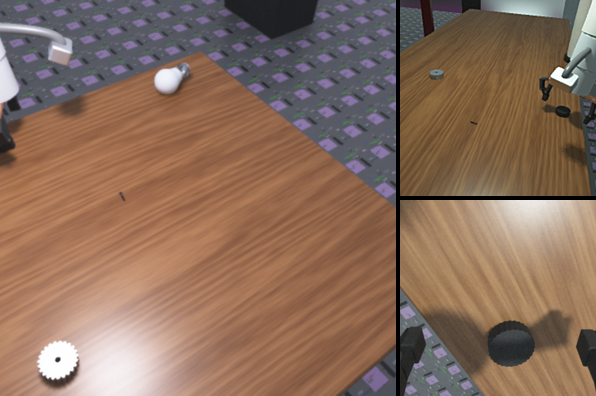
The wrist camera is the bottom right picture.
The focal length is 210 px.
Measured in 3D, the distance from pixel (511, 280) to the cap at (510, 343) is 48 millimeters.
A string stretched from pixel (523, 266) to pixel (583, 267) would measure 45 millimeters.
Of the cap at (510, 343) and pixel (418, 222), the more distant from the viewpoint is the cap at (510, 343).
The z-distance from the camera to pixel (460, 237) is 133 millimeters.
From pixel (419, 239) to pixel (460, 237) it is 26 millimeters.
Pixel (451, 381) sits 1369 millimeters from the camera.
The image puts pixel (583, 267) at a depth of 152 millimeters.
